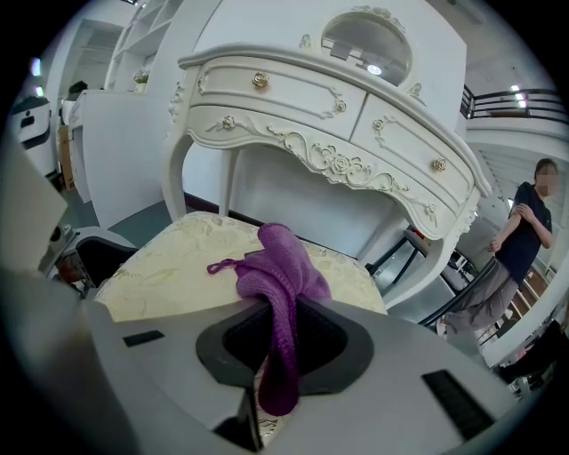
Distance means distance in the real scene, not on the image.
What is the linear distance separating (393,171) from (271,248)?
30.3 cm

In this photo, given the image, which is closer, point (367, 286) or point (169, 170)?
point (367, 286)

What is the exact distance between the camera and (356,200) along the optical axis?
0.69 m

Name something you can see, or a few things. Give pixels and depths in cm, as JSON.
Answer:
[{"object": "cloth", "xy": [283, 266], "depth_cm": 10.8}]

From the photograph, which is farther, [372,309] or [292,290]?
[372,309]

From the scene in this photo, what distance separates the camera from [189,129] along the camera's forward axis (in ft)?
0.83

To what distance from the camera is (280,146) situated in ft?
0.84

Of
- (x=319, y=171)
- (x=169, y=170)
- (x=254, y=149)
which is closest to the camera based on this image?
(x=319, y=171)

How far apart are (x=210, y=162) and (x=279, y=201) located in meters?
0.51

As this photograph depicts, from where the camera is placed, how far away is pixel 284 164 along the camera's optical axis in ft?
2.19

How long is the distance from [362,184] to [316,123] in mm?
161

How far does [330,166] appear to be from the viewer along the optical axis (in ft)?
0.84

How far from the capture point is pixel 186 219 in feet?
0.56

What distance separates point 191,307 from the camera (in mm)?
86

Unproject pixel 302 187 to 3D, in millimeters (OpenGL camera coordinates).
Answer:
(86, 223, -712)

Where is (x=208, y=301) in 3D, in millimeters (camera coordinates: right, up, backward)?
(-67, -62, -96)

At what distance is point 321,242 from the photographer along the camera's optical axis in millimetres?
857

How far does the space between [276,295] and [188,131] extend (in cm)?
43.0
